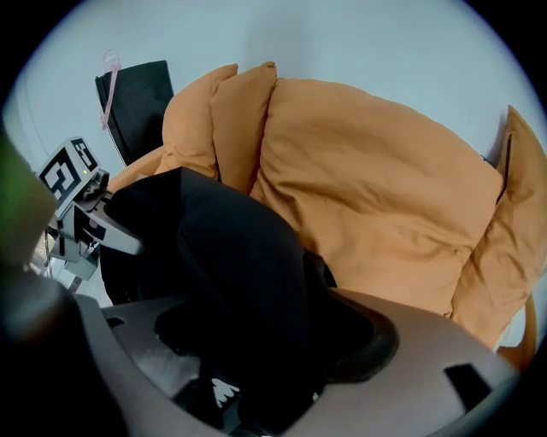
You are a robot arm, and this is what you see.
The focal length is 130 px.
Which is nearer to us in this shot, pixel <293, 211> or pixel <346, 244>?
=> pixel <346, 244>
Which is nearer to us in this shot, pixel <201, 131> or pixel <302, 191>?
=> pixel <302, 191>
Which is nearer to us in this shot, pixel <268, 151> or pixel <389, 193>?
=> pixel <389, 193>
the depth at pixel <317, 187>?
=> around 17.5 centimeters
